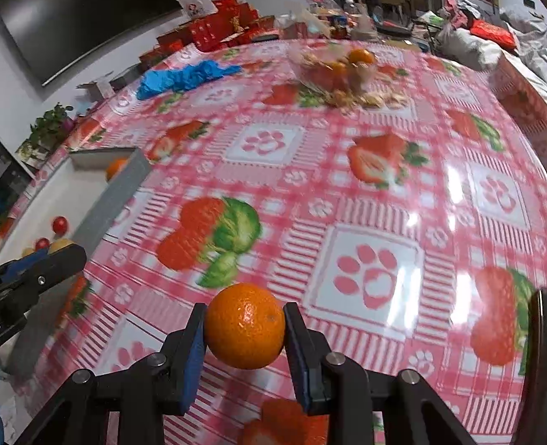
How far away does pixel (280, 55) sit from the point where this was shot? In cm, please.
That's 46.3 cm.
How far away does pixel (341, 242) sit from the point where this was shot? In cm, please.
That's 17.8 cm.
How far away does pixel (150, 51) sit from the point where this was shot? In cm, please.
That's 146.5 cm.
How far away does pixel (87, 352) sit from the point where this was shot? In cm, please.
That's 15.1 cm.
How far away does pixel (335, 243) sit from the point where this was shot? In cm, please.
That's 17.8 cm.
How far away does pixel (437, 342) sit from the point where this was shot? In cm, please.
That's 12.4 cm.
